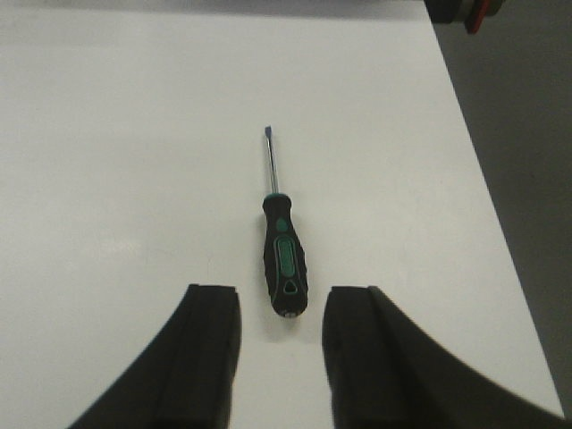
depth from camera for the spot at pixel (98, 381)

~301mm

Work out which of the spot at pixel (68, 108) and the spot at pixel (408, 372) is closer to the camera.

The spot at pixel (408, 372)

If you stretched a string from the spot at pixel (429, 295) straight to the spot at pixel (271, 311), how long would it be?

~121mm

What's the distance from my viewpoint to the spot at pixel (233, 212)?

~386mm

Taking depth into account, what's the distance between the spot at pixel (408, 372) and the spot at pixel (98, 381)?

~279mm

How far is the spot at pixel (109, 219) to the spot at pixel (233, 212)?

~104mm

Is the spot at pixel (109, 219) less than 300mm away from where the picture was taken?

No

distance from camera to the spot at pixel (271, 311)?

~333mm

